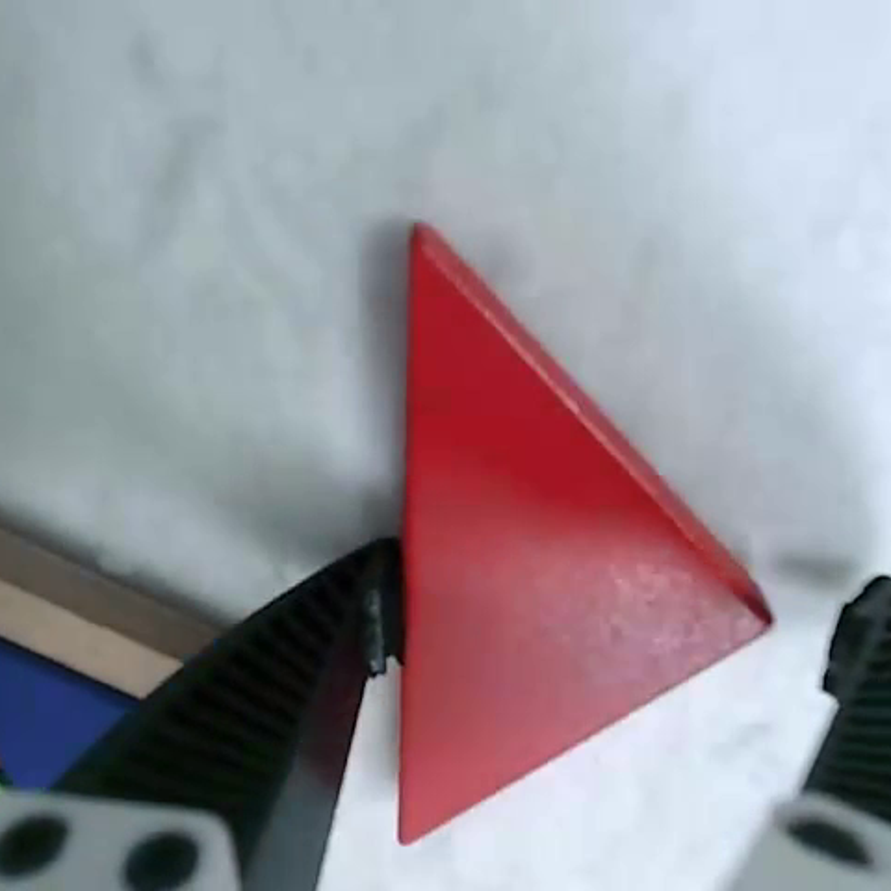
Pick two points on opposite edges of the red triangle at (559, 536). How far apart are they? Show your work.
Actual span ≈ 4.3 cm
Edges: (401, 534), (715, 539)
Span in pixels = √((715 - 401)² + (539 - 534)²) = 314 px
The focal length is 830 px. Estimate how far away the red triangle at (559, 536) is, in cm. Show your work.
Depth = focal length × actual span / span in pixels = 830 × 4.3 / 314 = 11.4 cm
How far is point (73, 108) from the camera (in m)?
0.099
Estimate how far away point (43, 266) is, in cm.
10.8
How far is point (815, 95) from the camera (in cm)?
9.7
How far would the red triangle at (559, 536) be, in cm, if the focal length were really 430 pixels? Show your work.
Depth = focal length × actual span / span in pixels = 430 × 4.3 / 314 = 5.9 cm
